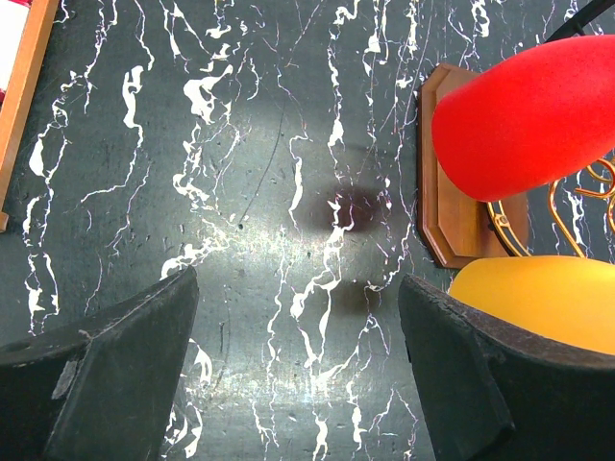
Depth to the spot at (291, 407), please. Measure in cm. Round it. 31
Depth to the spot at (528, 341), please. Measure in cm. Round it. 8
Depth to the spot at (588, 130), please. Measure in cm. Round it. 19
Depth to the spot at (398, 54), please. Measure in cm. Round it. 39
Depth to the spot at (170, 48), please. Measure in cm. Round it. 31
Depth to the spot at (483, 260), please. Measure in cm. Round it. 23
